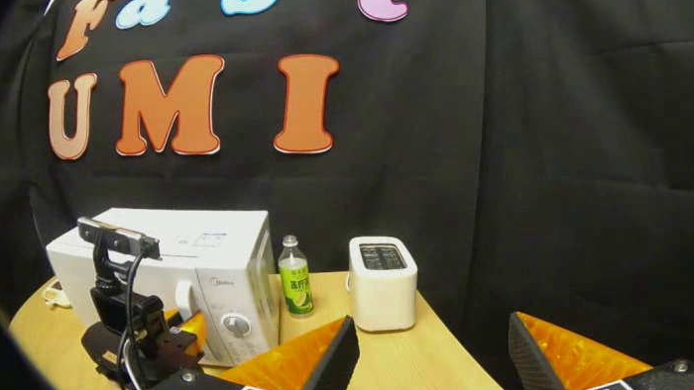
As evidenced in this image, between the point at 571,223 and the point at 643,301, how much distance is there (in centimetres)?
31.6

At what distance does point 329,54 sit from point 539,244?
0.884m

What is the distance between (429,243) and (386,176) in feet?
0.974

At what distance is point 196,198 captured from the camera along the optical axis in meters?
0.887

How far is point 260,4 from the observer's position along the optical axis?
0.775 meters

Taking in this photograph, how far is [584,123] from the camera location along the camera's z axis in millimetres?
616

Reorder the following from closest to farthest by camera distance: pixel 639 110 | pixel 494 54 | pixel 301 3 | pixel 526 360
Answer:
1. pixel 526 360
2. pixel 639 110
3. pixel 301 3
4. pixel 494 54

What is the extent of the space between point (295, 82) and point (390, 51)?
30.5 cm

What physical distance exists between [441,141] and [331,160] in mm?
352

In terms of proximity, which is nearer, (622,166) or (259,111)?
(622,166)

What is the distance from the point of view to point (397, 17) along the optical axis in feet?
2.765

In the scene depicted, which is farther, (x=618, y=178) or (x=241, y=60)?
(x=241, y=60)

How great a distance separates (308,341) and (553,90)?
3.001 feet

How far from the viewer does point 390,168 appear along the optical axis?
0.953 metres

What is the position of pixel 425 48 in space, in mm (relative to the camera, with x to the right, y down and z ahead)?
(226, -526, 880)

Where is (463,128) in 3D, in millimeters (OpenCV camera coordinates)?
(369, -246, 945)

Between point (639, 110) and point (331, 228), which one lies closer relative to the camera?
point (639, 110)

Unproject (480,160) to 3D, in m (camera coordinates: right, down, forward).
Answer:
(0.450, -0.132, 0.999)

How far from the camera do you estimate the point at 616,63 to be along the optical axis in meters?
0.494

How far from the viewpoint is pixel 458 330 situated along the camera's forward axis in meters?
1.121

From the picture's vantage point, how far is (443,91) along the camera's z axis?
0.913 m

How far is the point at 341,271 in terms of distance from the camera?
92.6 centimetres

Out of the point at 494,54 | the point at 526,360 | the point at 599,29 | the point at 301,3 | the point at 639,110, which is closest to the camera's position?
the point at 526,360
